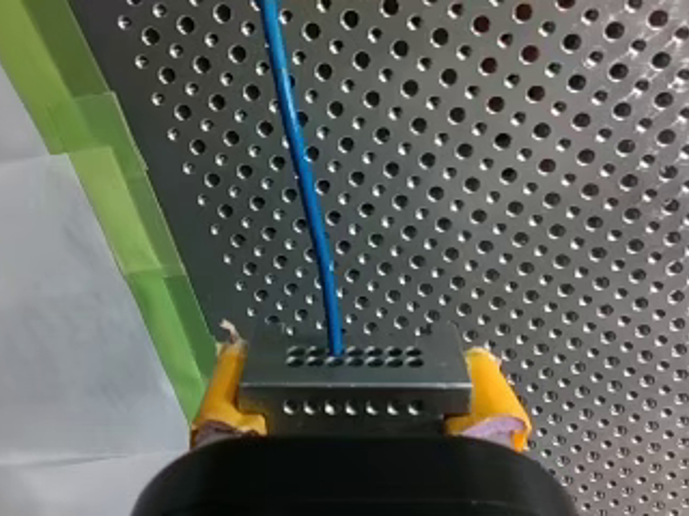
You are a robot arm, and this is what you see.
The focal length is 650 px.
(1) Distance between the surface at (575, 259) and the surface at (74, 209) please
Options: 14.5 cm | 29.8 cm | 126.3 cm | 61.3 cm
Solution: 29.8 cm
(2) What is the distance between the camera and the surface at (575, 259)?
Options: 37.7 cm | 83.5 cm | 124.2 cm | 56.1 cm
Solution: 37.7 cm
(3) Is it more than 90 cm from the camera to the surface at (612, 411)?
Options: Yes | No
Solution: No
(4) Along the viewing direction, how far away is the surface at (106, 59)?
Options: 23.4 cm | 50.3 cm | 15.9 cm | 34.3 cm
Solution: 34.3 cm
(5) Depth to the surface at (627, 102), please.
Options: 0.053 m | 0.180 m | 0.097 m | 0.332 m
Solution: 0.332 m
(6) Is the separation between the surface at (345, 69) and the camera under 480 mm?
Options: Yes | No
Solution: Yes
